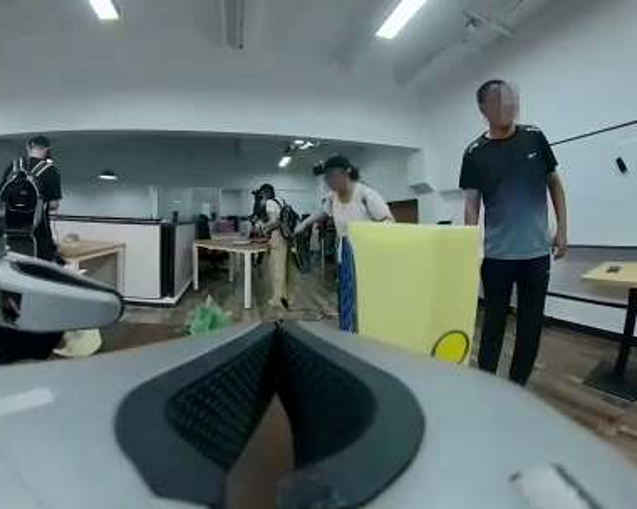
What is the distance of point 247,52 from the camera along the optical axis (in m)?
2.484

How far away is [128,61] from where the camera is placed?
2026 millimetres

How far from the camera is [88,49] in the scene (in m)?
1.777

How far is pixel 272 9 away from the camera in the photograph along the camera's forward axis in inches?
75.29

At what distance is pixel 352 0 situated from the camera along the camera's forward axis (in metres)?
1.833

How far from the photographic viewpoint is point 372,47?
2.536 meters

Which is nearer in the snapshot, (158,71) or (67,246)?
(67,246)

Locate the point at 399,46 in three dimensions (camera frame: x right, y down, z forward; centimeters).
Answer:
(114.0, -254.7, 248.8)

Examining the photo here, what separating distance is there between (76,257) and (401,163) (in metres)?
4.400

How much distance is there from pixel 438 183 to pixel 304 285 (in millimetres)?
2535

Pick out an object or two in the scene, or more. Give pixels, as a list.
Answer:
- folder (418, 283)

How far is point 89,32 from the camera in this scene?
163.6 cm

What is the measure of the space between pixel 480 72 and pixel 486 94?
2.104 m

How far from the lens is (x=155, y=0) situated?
1510 mm

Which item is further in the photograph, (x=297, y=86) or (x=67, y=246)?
(x=297, y=86)

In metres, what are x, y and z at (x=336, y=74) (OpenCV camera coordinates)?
(0.309, -2.381, 2.857)

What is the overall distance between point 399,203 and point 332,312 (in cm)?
223.1

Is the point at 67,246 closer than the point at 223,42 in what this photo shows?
Yes
